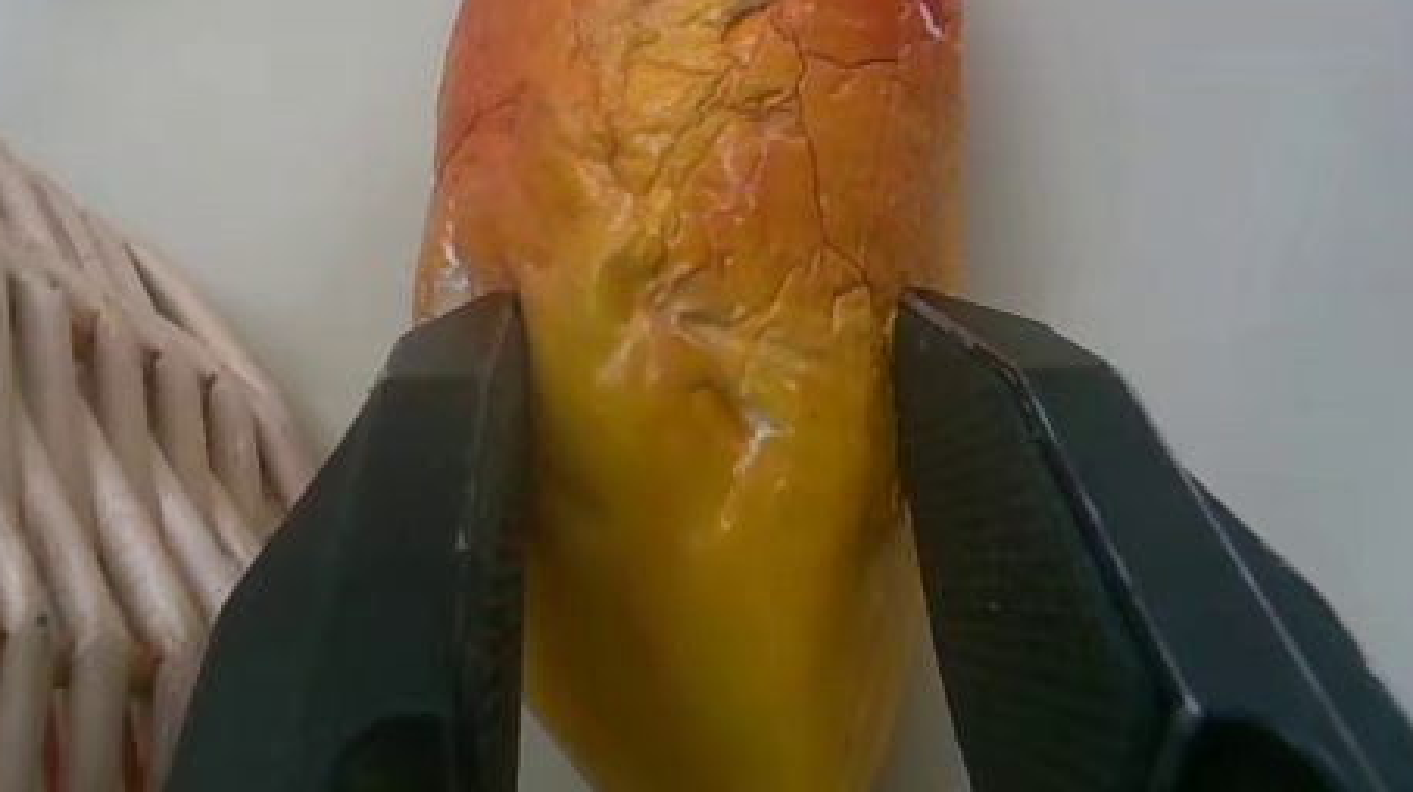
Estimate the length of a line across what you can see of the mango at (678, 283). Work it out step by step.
Physical size: about 4.0 cm
Endpoints: (424, 255), (895, 307)
Size in the image = sqrt((895 - 424)^2 + (307 - 255)^2) = 474 px
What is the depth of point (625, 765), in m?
0.093
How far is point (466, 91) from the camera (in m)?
0.113
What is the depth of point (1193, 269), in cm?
11.0
